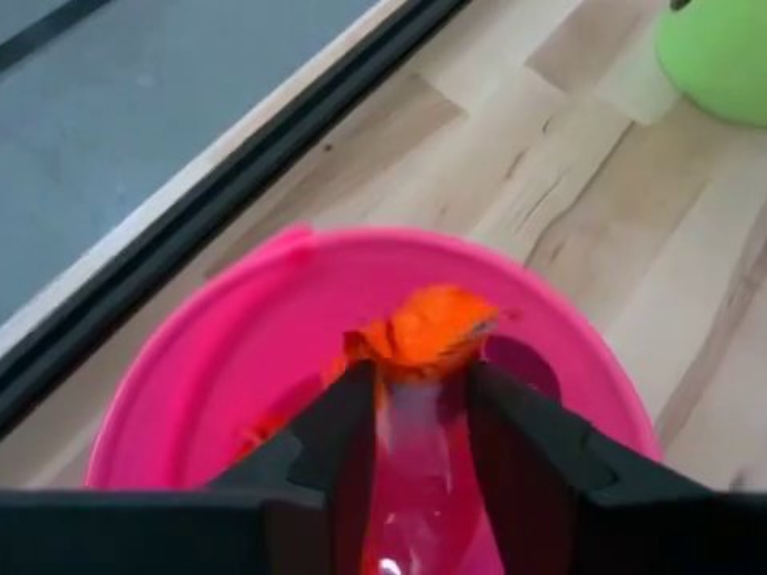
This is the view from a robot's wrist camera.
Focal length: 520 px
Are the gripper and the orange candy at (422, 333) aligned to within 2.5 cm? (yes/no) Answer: yes
